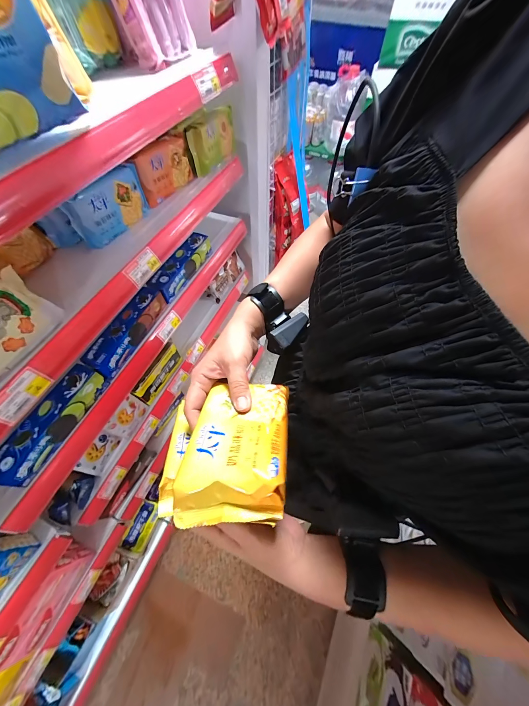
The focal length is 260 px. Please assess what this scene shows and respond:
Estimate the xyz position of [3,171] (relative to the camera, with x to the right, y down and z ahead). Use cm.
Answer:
(-27.1, -18.9, 26.7)

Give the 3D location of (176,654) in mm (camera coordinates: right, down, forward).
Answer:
(-316, 1087, 926)

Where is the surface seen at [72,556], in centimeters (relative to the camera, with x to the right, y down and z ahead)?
(-47.4, 50.4, 63.7)

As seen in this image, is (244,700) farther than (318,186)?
No

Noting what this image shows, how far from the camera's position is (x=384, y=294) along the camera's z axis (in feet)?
0.541

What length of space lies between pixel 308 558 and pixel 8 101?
0.522 m

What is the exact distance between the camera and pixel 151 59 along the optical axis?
0.442 m

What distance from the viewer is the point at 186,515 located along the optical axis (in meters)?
0.211

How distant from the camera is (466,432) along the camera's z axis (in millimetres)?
126

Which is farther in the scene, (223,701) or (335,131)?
(335,131)

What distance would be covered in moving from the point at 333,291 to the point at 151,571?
1247 millimetres

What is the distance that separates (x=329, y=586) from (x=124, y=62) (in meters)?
0.859

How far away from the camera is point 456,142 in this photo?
0.495ft

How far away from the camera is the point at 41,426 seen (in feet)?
1.430

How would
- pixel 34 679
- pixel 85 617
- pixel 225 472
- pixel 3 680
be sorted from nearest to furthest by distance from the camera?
pixel 225 472
pixel 3 680
pixel 34 679
pixel 85 617

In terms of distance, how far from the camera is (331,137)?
1.603 m

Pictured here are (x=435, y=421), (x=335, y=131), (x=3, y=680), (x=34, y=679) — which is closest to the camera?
(x=435, y=421)

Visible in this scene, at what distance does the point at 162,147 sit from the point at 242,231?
0.331m

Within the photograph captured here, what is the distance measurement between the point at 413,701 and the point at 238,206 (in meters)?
1.207

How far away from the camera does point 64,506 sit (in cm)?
54.5

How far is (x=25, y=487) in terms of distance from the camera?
43.2cm

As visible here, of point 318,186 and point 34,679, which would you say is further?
point 318,186

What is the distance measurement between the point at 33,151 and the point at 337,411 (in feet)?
1.367
